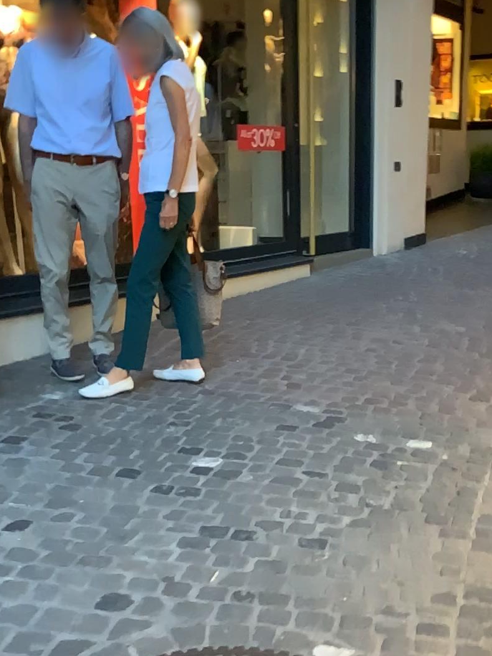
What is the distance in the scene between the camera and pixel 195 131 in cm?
464

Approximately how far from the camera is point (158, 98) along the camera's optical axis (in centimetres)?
455

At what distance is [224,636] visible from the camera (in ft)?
8.07

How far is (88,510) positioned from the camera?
3.21m

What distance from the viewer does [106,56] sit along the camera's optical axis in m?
4.78

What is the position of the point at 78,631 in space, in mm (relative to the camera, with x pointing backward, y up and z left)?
(-2486, -766, 422)

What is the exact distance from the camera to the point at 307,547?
2.94m

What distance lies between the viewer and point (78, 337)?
4.84 metres

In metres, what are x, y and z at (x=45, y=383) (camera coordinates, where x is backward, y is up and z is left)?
(-4.69, -0.26, 0.93)

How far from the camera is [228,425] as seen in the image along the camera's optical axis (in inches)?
159

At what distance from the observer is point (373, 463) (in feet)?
11.9

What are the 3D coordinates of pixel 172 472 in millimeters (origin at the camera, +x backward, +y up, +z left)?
(-3535, -516, 262)
